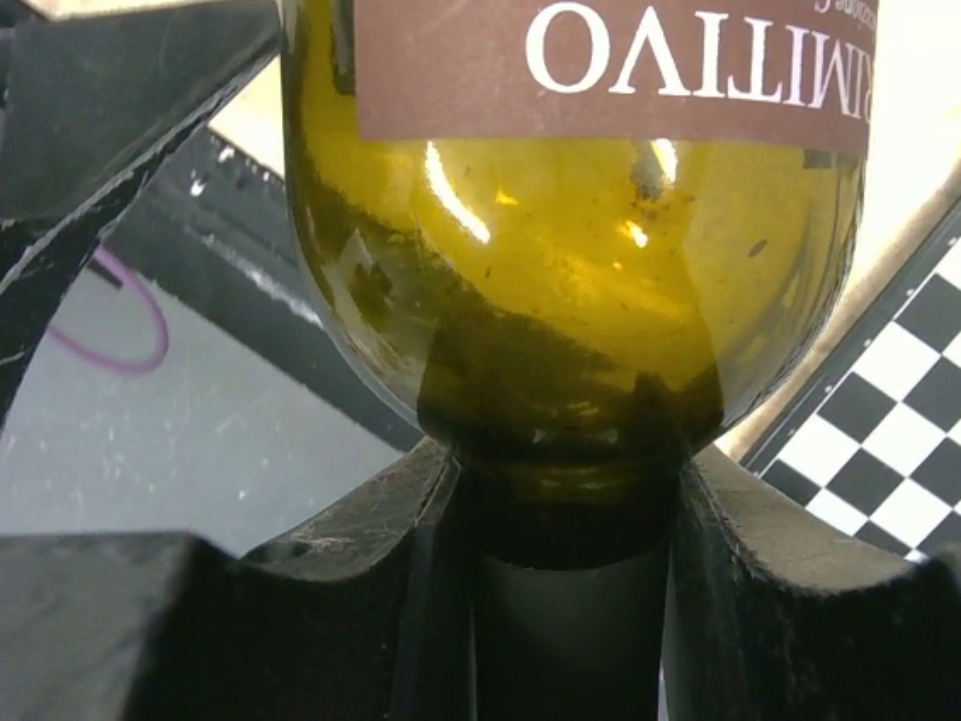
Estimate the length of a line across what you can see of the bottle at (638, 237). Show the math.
Physical size ≈ 7.0 cm
Endpoints: (298, 237), (852, 237)
Size in pixels = 852 - 298 = 554 px
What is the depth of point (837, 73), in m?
0.085
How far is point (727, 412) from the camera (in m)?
0.096
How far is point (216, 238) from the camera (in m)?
0.479
